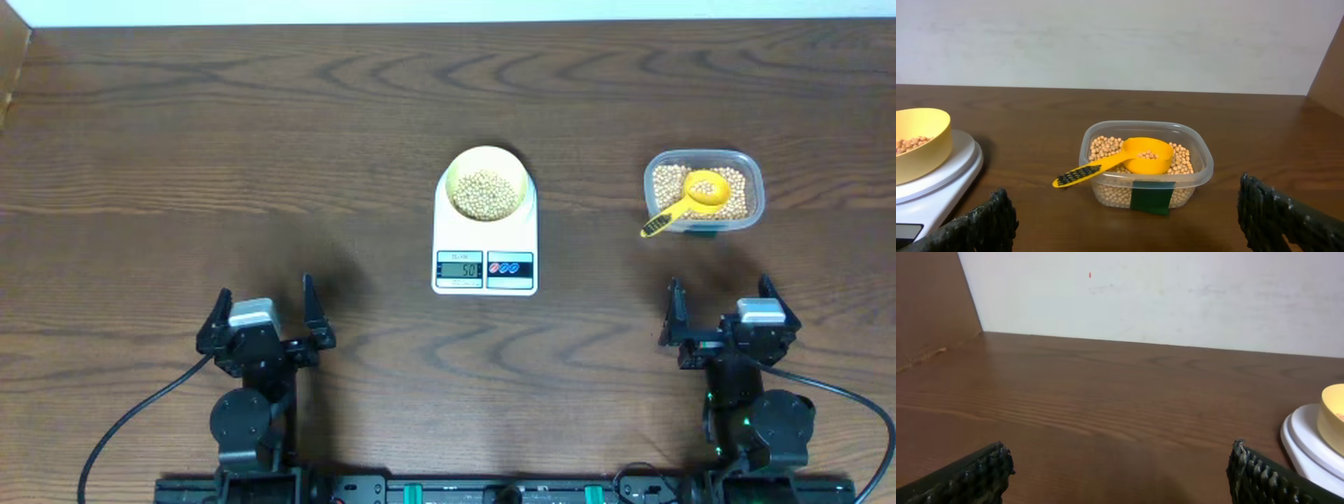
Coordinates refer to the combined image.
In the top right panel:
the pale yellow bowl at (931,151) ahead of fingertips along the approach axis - 15 centimetres
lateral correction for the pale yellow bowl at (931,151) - left
